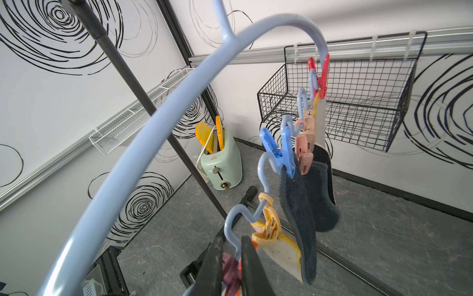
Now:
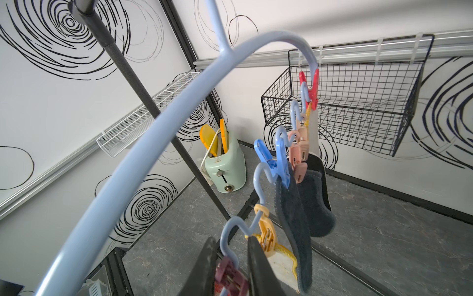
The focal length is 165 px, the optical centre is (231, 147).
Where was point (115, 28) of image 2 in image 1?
[107, 21]
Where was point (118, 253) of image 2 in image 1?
[113, 252]
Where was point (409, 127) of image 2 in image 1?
[402, 124]
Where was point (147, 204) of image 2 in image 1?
[143, 202]
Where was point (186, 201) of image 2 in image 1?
[182, 198]
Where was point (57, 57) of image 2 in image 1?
[46, 51]
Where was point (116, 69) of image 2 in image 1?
[109, 63]
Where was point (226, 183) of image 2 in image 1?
[222, 180]
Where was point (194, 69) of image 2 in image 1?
[190, 65]
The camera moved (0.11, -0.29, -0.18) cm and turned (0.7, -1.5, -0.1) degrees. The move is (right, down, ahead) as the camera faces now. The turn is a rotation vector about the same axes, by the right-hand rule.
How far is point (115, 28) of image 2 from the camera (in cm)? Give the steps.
Match in image 1: (107, 21)
Lens distortion: small, but non-square pixels can throw off triangulation
Depth by eye ≈ 55.4 cm
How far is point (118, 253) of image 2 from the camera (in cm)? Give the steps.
Match in image 1: (113, 252)
Lens distortion: small, but non-square pixels can throw off triangulation
Depth by eye ≈ 69.8 cm
